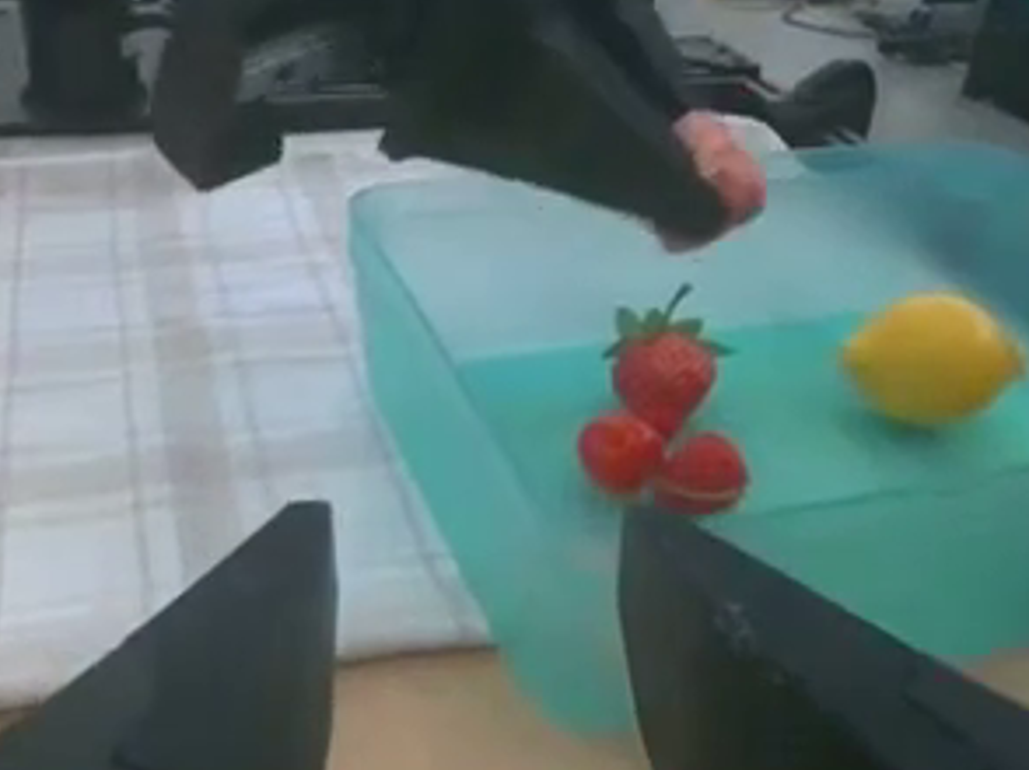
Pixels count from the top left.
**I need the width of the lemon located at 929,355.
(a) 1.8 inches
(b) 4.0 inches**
(a) 1.8 inches

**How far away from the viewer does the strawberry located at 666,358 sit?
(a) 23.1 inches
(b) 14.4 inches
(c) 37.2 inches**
(b) 14.4 inches

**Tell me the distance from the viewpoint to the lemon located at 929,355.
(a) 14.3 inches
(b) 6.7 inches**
(a) 14.3 inches

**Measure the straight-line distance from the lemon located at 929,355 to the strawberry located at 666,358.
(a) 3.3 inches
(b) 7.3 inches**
(a) 3.3 inches

